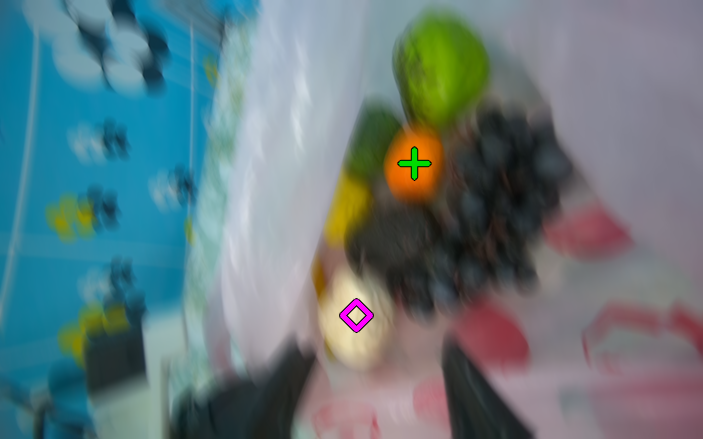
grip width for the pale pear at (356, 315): 6 centimeters
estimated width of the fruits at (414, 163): 4 centimeters
